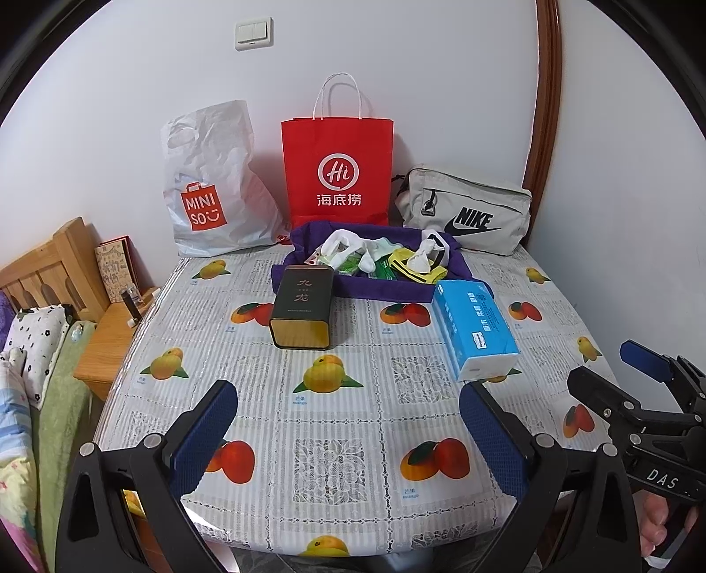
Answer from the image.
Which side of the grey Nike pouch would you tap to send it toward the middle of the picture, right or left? right
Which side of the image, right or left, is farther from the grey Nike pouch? left
